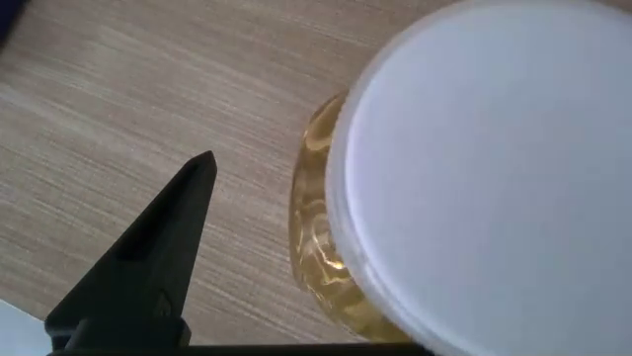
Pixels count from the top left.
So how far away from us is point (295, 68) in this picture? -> Approximately 230 mm.
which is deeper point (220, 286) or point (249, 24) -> Point (249, 24).
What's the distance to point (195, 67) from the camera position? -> Approximately 240 mm.
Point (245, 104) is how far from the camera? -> Approximately 228 mm.
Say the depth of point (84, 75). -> Approximately 249 mm.
